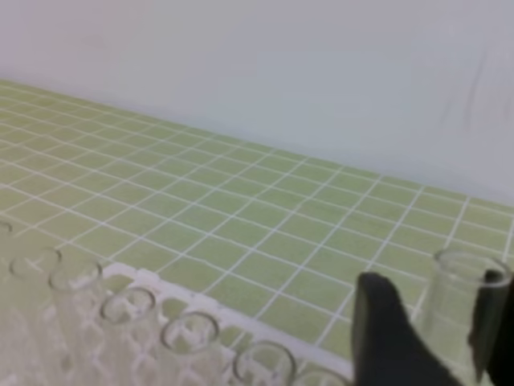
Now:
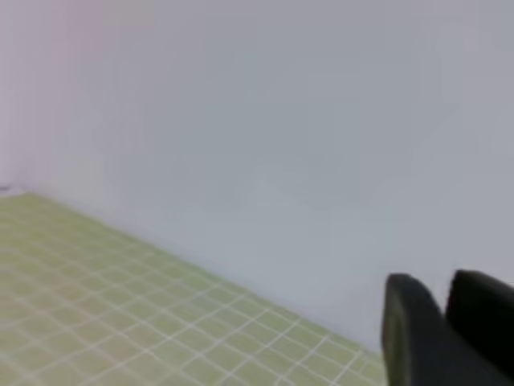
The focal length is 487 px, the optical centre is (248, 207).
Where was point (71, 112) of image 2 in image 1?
out of view
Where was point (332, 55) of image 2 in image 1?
out of view
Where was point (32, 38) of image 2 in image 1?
out of view
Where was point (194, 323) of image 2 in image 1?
[186, 175]
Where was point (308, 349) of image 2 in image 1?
[319, 185]
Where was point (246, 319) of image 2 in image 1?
[245, 165]
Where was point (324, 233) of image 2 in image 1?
[323, 50]
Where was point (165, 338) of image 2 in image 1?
[153, 192]
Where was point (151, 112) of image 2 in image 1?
out of view
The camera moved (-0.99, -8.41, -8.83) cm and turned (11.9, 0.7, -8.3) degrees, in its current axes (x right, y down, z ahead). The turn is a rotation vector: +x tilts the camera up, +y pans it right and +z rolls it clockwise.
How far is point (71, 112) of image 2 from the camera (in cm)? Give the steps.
Match in image 1: out of view, so can't triangulate
Estimated depth ≈ 91.4 cm
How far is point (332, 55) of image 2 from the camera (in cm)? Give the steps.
Match in image 1: out of view, so can't triangulate
Estimated depth ≈ 62.2 cm
